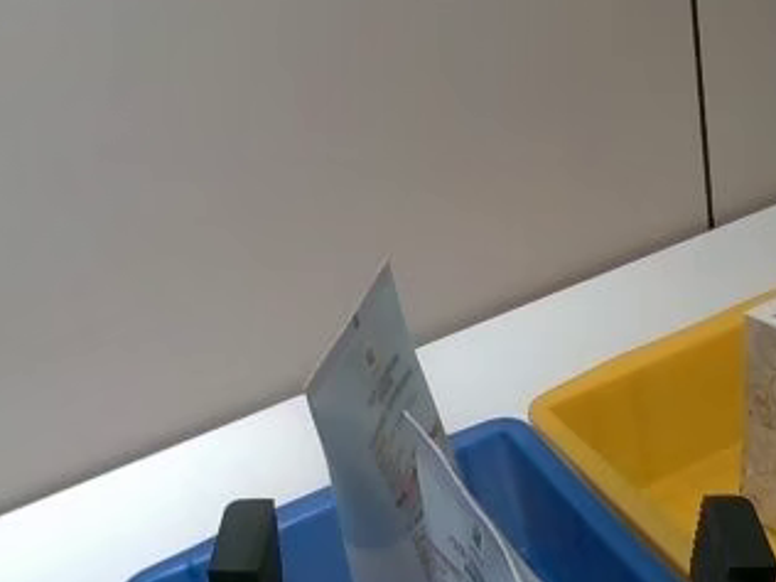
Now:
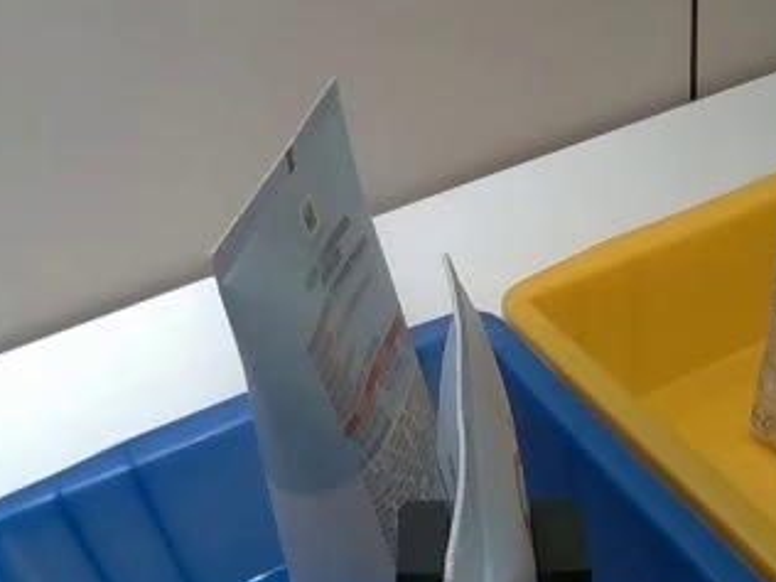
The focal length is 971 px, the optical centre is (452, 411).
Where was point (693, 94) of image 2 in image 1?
[711, 223]
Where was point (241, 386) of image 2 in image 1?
[327, 483]
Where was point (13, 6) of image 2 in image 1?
[151, 192]
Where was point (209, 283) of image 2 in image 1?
[302, 399]
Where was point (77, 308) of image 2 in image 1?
[194, 422]
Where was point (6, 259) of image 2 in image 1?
[139, 385]
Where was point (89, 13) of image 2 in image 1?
[207, 193]
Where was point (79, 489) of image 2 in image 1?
[205, 560]
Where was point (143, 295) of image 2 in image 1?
[247, 411]
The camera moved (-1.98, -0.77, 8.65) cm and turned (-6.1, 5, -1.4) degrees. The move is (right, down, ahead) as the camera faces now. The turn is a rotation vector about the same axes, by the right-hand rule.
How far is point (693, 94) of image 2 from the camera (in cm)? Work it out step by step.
Same point in image 1: (711, 223)
Lens distortion: small
Corrected for the turn = (711, 223) rotated by (6.1, -5, 1.4) degrees = (633, 123)
Shift in x = 633 - 693 = -60 px
Pixels from centre = 633 - 452 = 181 px
Depth = (focal length × move right - pixels from centre × move ahead) / shift = (971 × (-1.98) - 181 × 8.65) / (-60) = (-1922.58 - 1565.65) / (-60) = -3488.23 / (-60) = 58.1 cm
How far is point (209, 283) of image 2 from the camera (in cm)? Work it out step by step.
Same point in image 1: (302, 399)
Lens distortion: small
Corrected for the turn = (302, 399) rotated by (6.1, -5, 1.4) degrees = (214, 289)
Shift in y = 289 - 283 = 6 px, too small to triangulate
Estimated depth ≈ 47.5 cm
